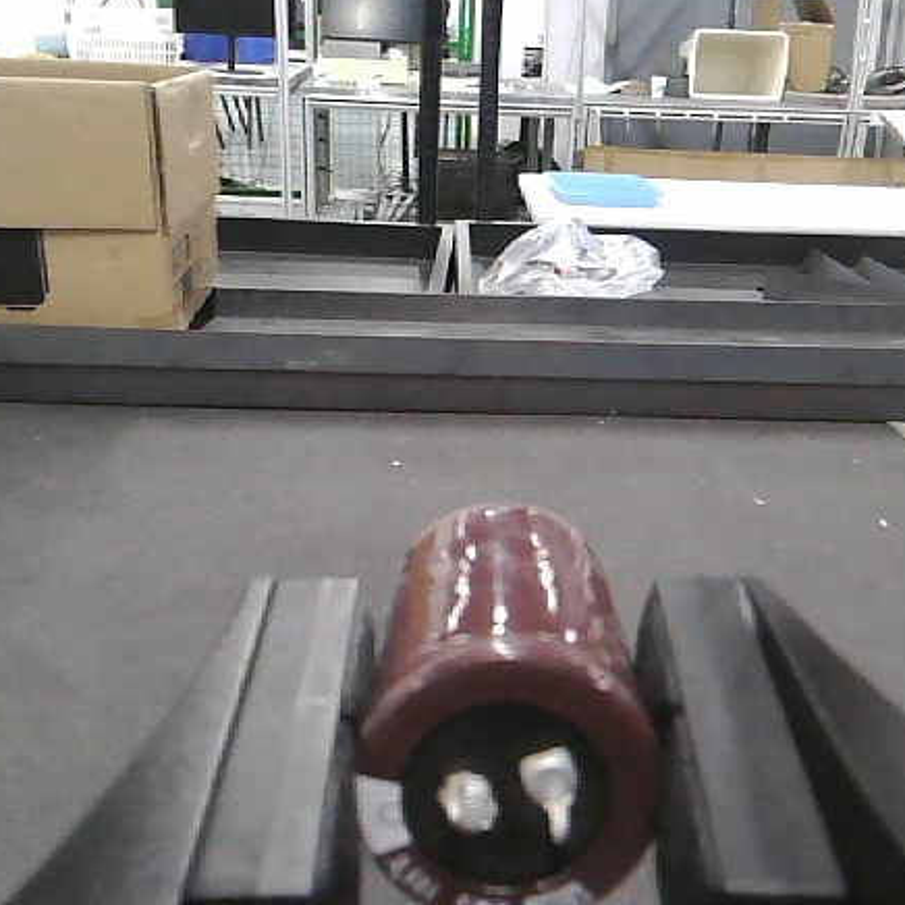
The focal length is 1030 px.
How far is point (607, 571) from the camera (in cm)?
71.7
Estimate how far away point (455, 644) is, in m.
0.094
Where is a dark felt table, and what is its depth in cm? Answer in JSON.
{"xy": [90, 553], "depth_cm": 71.6}
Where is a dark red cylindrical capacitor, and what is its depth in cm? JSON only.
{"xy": [505, 654], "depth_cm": 9.3}
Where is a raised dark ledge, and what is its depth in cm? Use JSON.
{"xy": [505, 355], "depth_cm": 94.4}
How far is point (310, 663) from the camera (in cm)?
9.4
